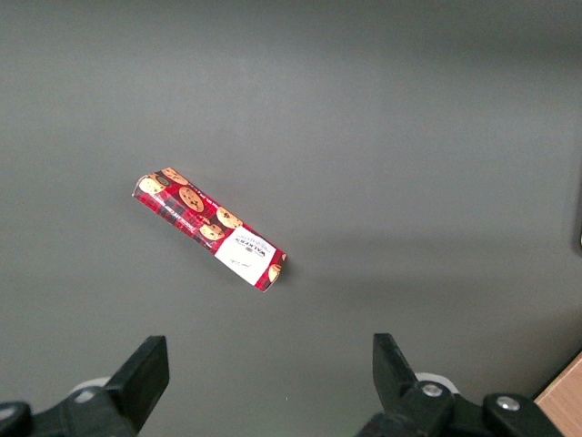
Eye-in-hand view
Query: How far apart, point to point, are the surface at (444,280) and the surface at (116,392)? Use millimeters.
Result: about 574 millimeters
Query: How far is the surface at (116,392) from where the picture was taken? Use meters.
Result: about 0.102 meters
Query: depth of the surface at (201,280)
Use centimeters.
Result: about 58.2 centimeters
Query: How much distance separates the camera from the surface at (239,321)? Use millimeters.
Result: about 599 millimeters
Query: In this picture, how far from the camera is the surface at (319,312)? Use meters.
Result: about 0.599 meters
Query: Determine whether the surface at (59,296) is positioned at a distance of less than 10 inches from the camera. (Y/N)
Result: N
